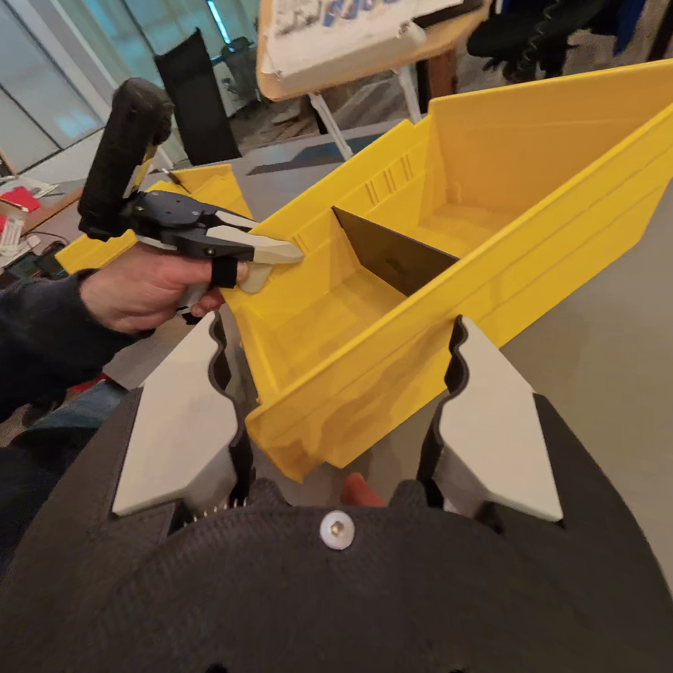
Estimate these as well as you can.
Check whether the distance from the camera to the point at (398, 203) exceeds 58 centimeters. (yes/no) No
